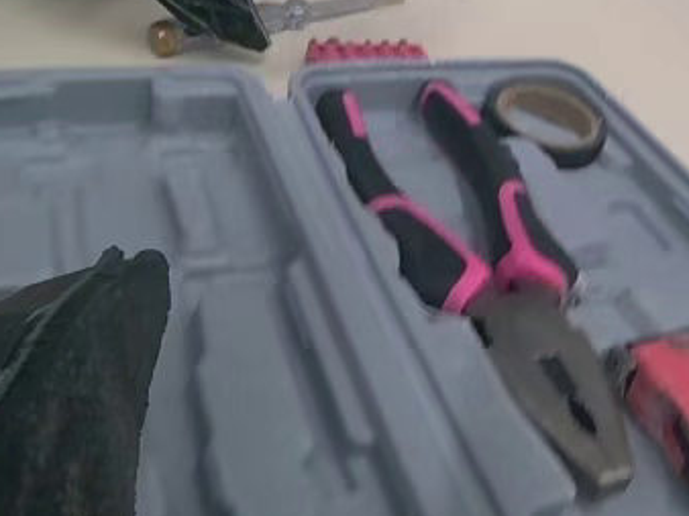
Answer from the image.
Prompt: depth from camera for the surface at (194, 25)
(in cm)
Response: 30.0 cm

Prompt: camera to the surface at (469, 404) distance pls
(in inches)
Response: 7.1 in

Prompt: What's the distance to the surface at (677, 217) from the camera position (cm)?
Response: 25.5 cm

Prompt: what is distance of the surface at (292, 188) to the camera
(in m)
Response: 0.225 m

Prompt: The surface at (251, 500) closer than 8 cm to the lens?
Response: no

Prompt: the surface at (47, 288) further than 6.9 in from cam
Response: no

